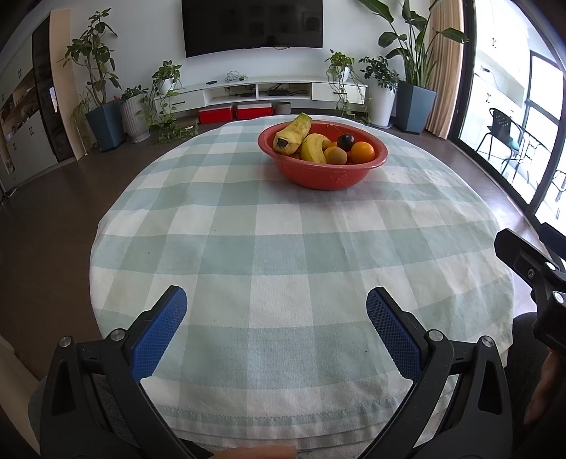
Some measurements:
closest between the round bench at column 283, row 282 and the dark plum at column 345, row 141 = round bench
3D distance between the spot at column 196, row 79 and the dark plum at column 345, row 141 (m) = 2.198
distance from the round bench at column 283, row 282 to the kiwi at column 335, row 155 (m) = 0.189
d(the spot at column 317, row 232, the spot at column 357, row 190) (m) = 0.110
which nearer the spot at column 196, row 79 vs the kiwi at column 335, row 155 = kiwi at column 335, row 155
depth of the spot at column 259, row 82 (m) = 1.645
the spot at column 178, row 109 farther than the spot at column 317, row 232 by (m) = 1.454
